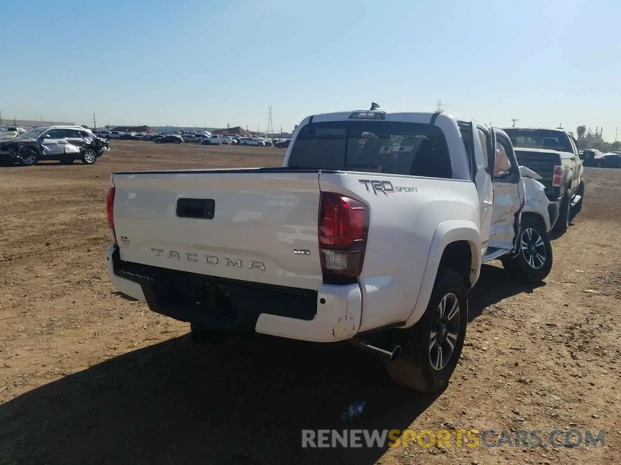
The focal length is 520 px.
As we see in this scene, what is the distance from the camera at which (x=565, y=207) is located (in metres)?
10.9

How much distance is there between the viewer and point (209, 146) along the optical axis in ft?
212

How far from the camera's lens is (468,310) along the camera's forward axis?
5707 mm

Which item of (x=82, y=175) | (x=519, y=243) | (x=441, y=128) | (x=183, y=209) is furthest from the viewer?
(x=82, y=175)

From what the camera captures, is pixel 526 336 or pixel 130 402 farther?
pixel 526 336

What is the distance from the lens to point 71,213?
10969 mm

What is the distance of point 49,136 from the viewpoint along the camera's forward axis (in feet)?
75.4

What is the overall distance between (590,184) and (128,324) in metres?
26.7

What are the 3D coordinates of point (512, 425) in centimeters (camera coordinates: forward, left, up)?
(351, -137, -131)

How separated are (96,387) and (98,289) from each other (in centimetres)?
250

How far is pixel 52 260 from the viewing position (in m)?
7.34

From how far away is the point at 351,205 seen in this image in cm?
285

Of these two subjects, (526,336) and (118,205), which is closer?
(118,205)

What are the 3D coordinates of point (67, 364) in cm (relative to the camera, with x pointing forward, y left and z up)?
(423, 199, -108)

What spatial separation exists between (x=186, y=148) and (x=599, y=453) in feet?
172

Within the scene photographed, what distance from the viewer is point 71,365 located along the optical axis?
421 cm

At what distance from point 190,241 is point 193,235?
0.19ft

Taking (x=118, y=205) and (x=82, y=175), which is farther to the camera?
(x=82, y=175)

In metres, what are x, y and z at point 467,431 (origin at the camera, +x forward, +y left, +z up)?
(3.44, -1.05, -1.32)

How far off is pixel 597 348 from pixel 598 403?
117 cm

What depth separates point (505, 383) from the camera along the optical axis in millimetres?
4113

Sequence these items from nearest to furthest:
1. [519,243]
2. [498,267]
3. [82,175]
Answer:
[519,243]
[498,267]
[82,175]

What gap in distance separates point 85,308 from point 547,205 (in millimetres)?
6021
